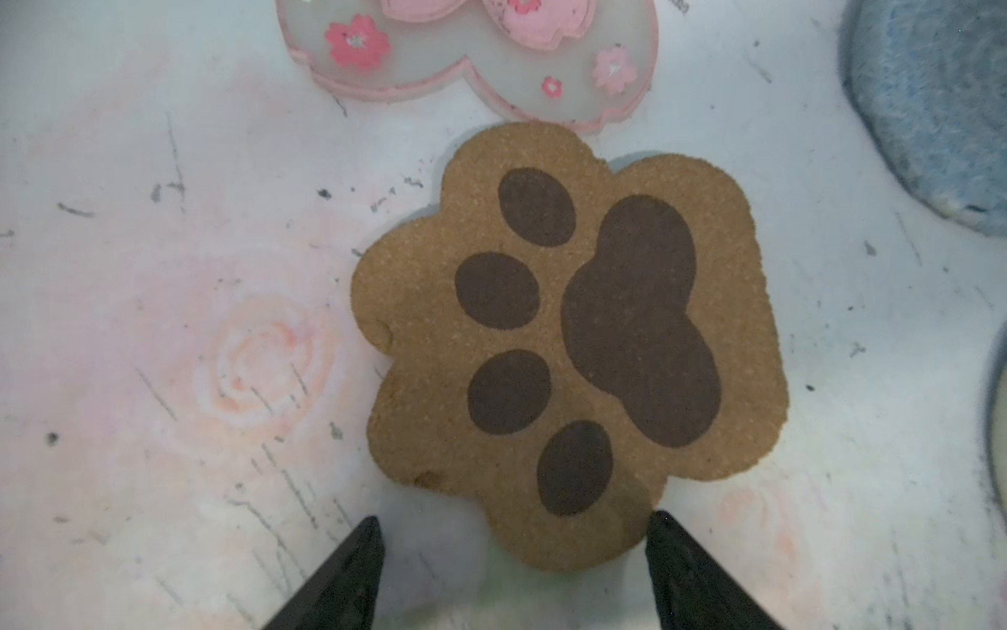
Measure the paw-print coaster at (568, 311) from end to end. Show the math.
True size ≈ 11.7 cm
Edges: (387, 374), (769, 305)
Size in pixels = sqrt((769 - 387)^2 + (374 - 305)^2) = 388 px
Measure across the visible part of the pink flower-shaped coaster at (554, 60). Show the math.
True size ≈ 11.4 cm
Edges: (309, 66), (654, 66)
Size in pixels = 654 - 309 = 345 px
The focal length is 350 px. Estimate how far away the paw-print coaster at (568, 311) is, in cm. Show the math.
Distance = focal length * true size / size in pixels = 350 * 11.7 / 388 = 10.6 cm
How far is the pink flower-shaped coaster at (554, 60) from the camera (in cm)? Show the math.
Distance = focal length * true size / size in pixels = 350 * 11.4 / 345 = 11.6 cm
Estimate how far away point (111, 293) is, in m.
0.103
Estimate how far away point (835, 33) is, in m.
0.126
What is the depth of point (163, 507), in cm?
9.7
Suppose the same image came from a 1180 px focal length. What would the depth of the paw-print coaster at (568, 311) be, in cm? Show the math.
Distance = focal length * true size / size in pixels = 1180 * 11.7 / 388 = 35.6 cm
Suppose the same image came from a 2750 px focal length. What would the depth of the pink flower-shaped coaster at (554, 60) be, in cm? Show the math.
Distance = focal length * true size / size in pixels = 2750 * 11.4 / 345 = 90.9 cm
